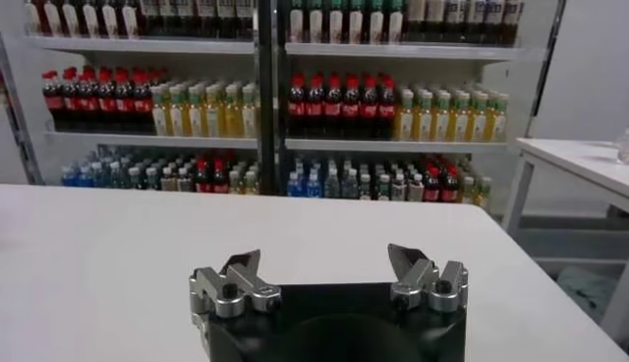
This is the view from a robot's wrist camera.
Point 268,267 sits 42 cm from the camera.
Point 208,213 is at a depth of 55 cm.
The camera sees point 290,184 at a depth of 134 cm.
Taking depth into account, point 208,213 and point 173,18 are 100 cm apart.
Between point 62,155 and point 173,18, the one closer to the camera is point 173,18.
Looking through the camera, point 24,108 is about 130 cm away.
Seen from the camera, point 578,84 lies at a depth of 174 cm.
